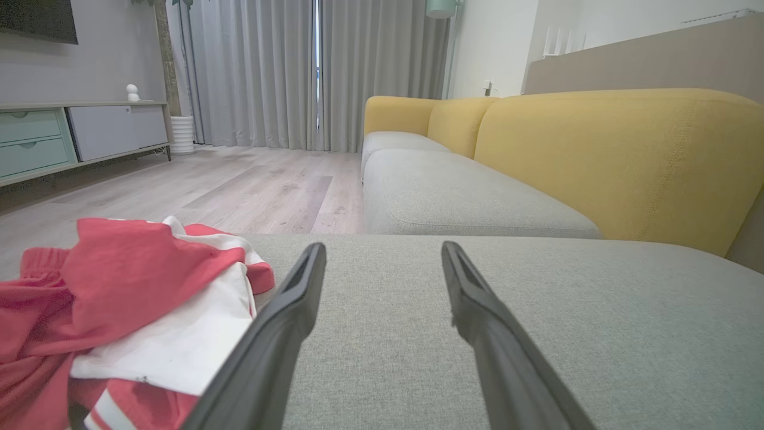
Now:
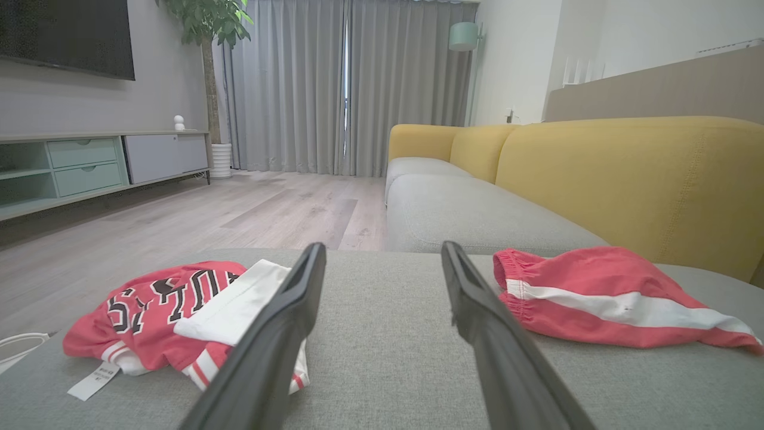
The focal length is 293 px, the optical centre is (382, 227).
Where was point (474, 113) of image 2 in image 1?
[452, 84]
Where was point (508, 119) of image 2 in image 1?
[487, 92]
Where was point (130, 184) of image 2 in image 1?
[79, 161]
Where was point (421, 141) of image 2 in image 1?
[398, 115]
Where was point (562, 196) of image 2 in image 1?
[543, 171]
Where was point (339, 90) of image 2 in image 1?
[310, 58]
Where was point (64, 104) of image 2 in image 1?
out of view
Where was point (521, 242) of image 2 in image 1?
[505, 221]
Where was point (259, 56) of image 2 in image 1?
[220, 18]
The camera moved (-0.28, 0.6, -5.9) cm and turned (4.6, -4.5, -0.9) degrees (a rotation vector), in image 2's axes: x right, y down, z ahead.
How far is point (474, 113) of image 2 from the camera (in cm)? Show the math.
In image 1: (452, 84)
Lens distortion: small
Corrected for the turn = (452, 84) rotated by (-4.6, 4.5, 0.9) degrees = (476, 111)
Shift in x = 476 - 474 = 2 px, too small to triangulate
Depth ~ 325.9 cm
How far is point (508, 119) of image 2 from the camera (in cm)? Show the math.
In image 1: (487, 92)
Lens distortion: small
Corrected for the turn = (487, 92) rotated by (-4.6, 4.5, 0.9) degrees = (512, 118)
Shift in x = 512 - 508 = 4 px, too small to triangulate
Depth ~ 231.7 cm
